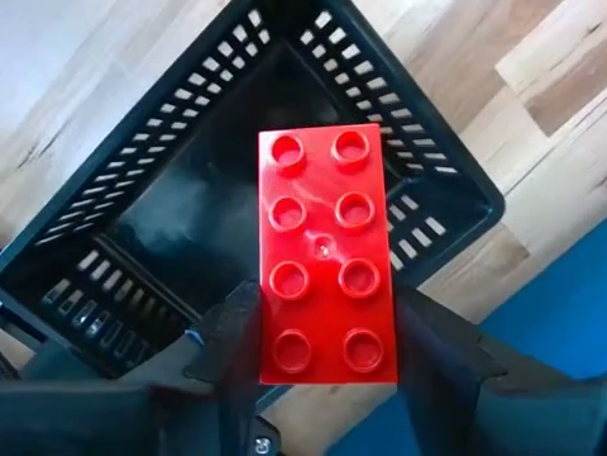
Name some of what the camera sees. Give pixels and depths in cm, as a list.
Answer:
- black slatted basket (134, 253): 19.6 cm
- red eight-stud block (323, 241): 9.7 cm

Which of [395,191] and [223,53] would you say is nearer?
[223,53]

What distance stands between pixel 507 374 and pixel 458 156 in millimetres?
91

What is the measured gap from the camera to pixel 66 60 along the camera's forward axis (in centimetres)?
17.1

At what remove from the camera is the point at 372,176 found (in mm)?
99

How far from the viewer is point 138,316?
18.5 cm

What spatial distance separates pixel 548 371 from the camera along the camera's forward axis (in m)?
0.064

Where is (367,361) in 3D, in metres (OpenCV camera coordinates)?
(0.014, 0.030, 0.091)

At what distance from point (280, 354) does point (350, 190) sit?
0.041 meters

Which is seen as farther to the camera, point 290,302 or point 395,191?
point 395,191

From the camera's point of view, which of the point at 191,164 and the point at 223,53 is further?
the point at 191,164

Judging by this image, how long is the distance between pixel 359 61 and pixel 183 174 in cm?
9.3

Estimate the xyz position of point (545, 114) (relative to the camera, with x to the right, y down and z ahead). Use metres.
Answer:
(0.112, -0.052, 0.193)

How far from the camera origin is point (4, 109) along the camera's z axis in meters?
0.176

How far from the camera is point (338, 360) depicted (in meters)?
0.092

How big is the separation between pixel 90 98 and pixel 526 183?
20.8 cm

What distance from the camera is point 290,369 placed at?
3.60 inches

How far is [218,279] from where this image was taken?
203 millimetres
